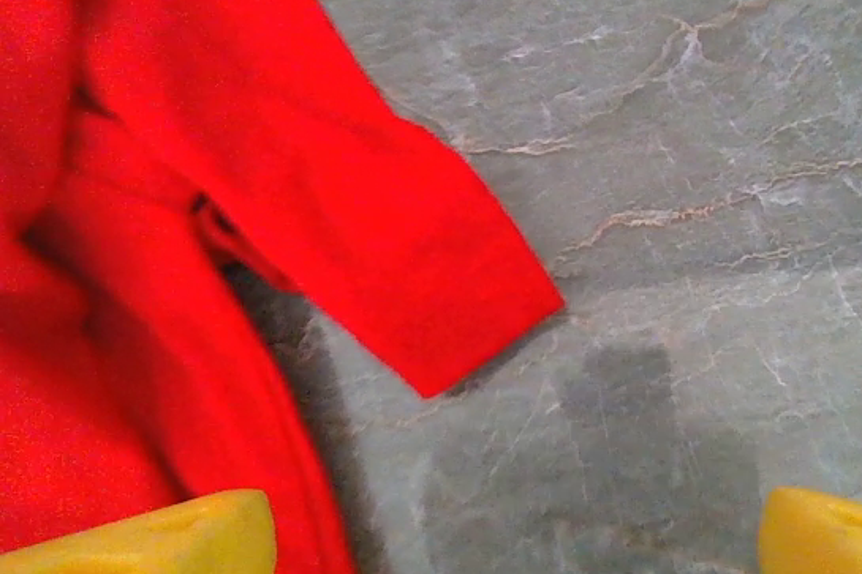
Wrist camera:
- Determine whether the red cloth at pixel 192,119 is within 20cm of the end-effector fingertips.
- yes
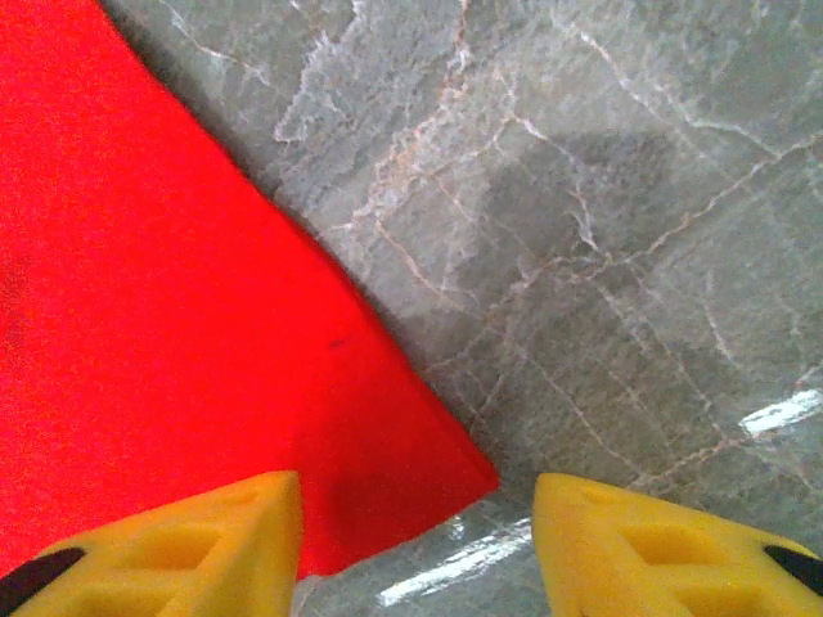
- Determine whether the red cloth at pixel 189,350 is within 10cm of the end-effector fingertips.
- yes
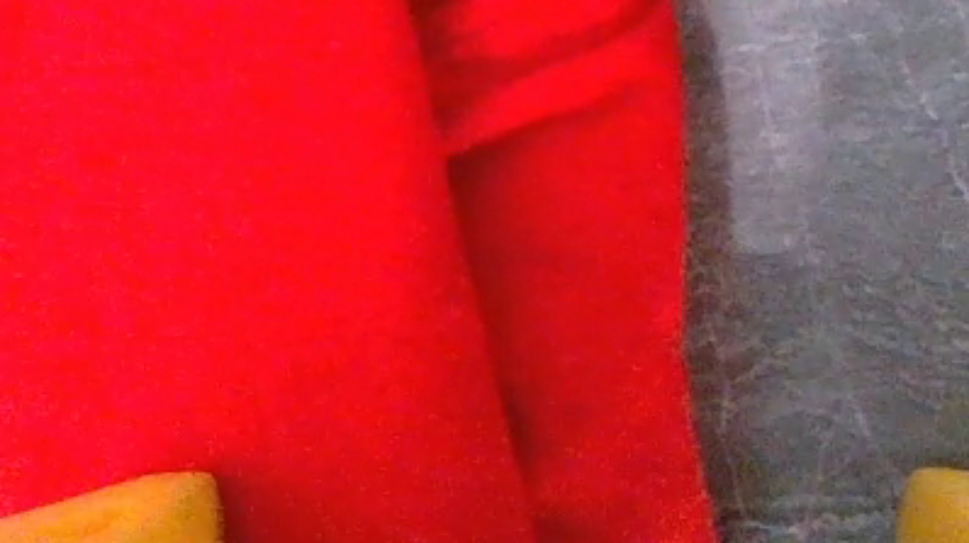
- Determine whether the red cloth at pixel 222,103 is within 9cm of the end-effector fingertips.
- yes
